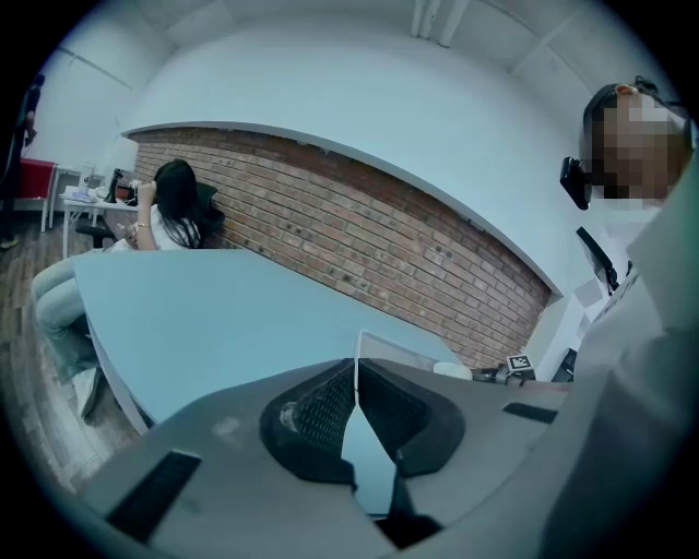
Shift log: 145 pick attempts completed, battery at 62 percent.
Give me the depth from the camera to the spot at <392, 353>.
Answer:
447 mm
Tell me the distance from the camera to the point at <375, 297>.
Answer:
884 mm
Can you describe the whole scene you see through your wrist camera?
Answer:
I see an indoor room with white upper walls, a long section of exposed brick and a wood-look floor. A person with long dark hair sits by a pale blue table on the left, someone with a blurred-out face is close by on the right, and another person stands at the far left edge. My gripper's dark jaws are at the bottom of the view.
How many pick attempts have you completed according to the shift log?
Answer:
I have completed 145 pick attempts.
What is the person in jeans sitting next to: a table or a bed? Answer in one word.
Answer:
Table
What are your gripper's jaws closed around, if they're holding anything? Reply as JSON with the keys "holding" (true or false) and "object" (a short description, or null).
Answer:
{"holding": true, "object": "thin, flat, pale panel with a light rim"}
